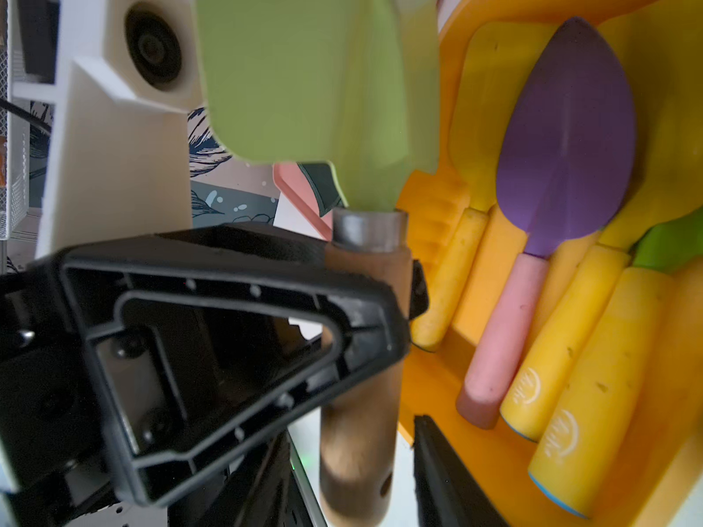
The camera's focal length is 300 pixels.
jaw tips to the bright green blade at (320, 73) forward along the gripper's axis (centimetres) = 0.8
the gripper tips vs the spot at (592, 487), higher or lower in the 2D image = higher
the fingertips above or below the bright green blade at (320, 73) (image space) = below
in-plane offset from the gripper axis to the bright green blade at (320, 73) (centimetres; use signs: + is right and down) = -0.6, -9.3
